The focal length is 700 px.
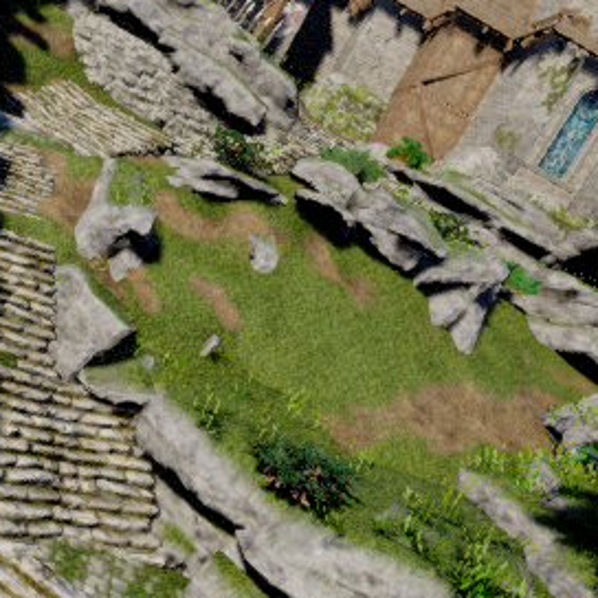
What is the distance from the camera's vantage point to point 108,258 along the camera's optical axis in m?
18.1

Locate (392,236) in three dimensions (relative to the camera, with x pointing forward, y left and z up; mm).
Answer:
(23851, -2749, 2022)

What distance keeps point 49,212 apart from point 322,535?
10.7 m

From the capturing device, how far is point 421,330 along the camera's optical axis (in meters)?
23.3

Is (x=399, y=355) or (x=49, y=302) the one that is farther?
(x=399, y=355)

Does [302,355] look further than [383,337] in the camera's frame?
No

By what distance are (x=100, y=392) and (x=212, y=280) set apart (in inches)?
222

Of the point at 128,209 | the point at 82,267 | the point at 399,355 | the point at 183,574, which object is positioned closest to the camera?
the point at 183,574

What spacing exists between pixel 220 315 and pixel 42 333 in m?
5.27

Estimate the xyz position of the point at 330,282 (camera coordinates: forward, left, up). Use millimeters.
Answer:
(22270, -776, 509)

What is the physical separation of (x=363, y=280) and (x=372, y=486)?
337 inches

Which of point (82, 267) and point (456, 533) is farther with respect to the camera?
point (82, 267)

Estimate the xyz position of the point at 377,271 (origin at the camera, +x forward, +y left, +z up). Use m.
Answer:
(23.83, -2.27, 0.89)

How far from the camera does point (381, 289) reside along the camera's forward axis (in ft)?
76.9

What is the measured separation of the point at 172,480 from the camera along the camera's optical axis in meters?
15.0

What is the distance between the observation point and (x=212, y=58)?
2650 cm

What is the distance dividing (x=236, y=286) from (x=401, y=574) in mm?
9580

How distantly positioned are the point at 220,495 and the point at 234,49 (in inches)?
750

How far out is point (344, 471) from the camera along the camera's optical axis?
13721 millimetres

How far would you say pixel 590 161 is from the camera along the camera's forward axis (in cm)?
3302

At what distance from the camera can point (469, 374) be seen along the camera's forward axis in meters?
23.1

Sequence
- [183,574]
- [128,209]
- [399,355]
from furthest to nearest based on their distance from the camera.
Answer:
[399,355]
[128,209]
[183,574]

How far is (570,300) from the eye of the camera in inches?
1127
